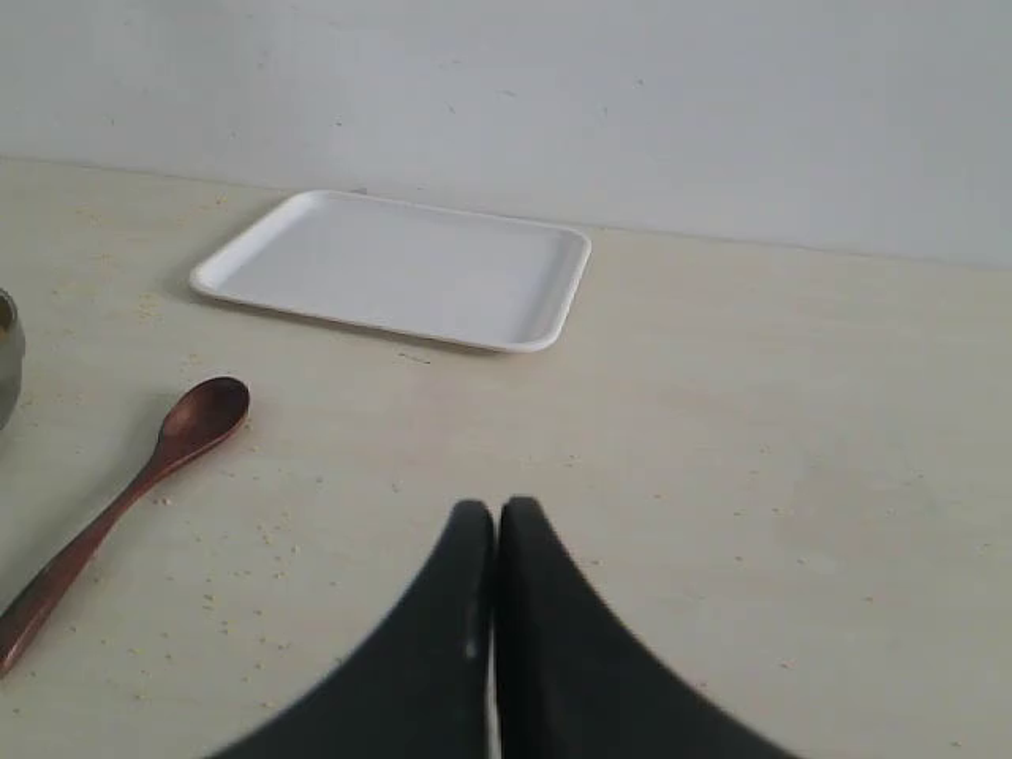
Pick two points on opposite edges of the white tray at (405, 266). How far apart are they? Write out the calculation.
True size ~ 26.0 cm
Opposite edges: (235, 237), (574, 296)
Apparent size = sqrt((574 - 235)**2 + (296 - 237)**2) = 344 px
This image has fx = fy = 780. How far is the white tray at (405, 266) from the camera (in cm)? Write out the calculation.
Depth = focal length * true size / apparent size = 780 * 26.0 / 344 = 59.0 cm
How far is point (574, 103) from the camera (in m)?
0.607
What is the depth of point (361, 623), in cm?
32.5
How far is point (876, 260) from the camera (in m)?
0.639
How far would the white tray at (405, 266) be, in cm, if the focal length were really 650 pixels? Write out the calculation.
Depth = focal length * true size / apparent size = 650 * 26.0 / 344 = 49.1 cm
